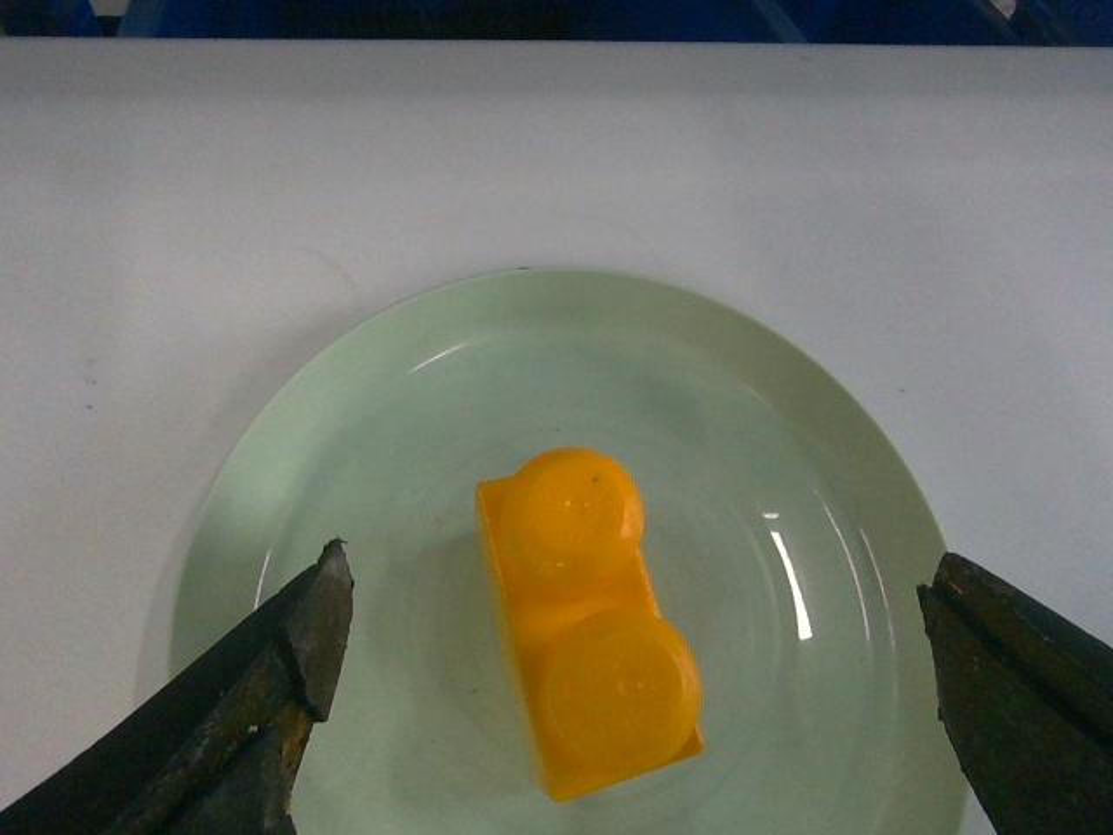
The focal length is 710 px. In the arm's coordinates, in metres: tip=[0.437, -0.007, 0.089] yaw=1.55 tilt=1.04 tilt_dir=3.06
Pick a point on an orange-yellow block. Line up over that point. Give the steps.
Orange-yellow block: pixel (590, 618)
Going straight down, the gripper lands at: (612, 630)
Gap right in the picture ≈ -0.003 m
Gap up in the picture ≈ 0.003 m
Picture right, in the arm's axes = (cos(yaw), sin(yaw)) = (cos(1.55), sin(1.55)) = (0.021, 1.000)
Picture up, in the arm's axes = (-sin(yaw), cos(yaw)) = (-1.000, 0.021)
Move = gap right × picture right + gap up × picture up = -0.003 × (0.021, 1.000) + 0.003 × (-1.000, 0.021) = (-0.003, -0.003) m
Target = tip + move = (0.437, -0.007) + (-0.003, -0.003) = (0.434, -0.010) m
Distance to move = √((-0.003)² + (-0.003)²) = 0.004 m
Lined up before moving (within 0.02 m)? 0.004 < 0.02, so yes
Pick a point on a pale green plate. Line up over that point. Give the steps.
Pale green plate: pixel (381, 453)
Going straight down, the gripper lands at: (612, 630)
Gap right in the picture ≈ -0.051 m
Gap up in the picture ≈ 0.057 m
Picture right, in the arm's axes = (cos(yaw), sin(yaw)) = (cos(1.55), sin(1.55)) = (0.021, 1.000)
Picture up, in the arm's axes = (-sin(yaw), cos(yaw)) = (-1.000, 0.021)
Move = gap right × picture right + gap up × picture up = -0.051 × (0.021, 1.000) + 0.057 × (-1.000, 0.021) = (-0.058, -0.050) m
Target = tip + move = (0.437, -0.007) + (-0.058, -0.050) = (0.379, -0.057) m
Distance to move = √((-0.058)² + (-0.050)²) = 0.077 m
Lined up before moving (within 0.02 m)? 0.077 ≥ 0.02, so no
